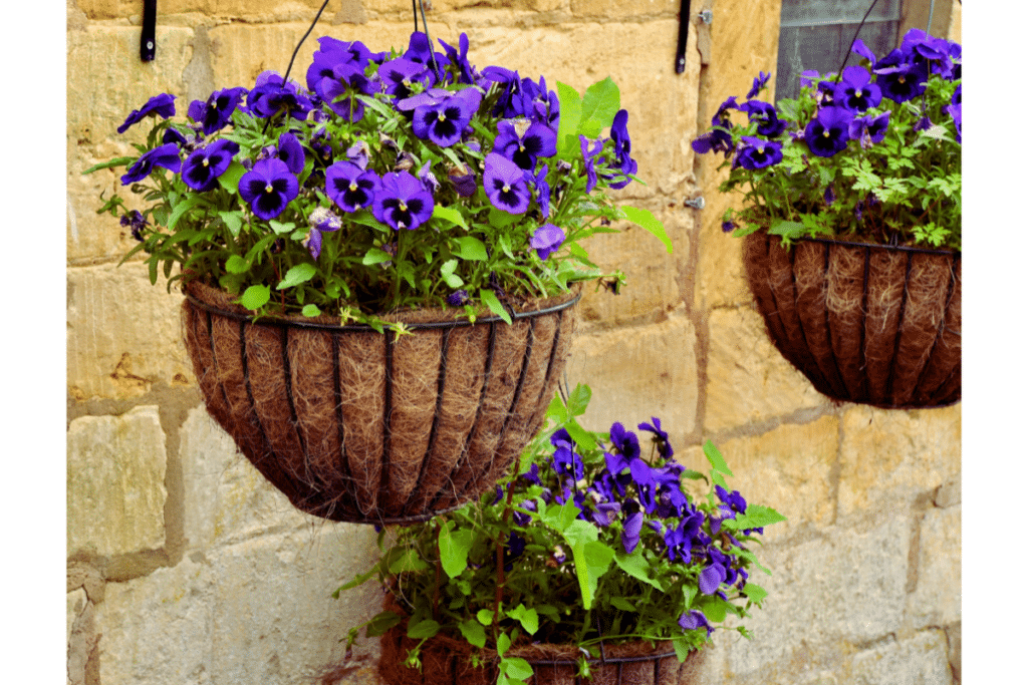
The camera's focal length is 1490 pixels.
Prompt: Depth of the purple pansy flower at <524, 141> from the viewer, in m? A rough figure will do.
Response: 1.32

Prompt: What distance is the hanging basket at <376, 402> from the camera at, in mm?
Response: 1312

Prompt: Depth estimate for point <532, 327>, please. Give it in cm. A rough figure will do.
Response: 135

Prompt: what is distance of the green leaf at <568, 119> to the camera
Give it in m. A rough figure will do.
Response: 1.41

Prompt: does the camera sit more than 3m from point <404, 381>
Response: no

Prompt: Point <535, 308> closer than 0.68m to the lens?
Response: no

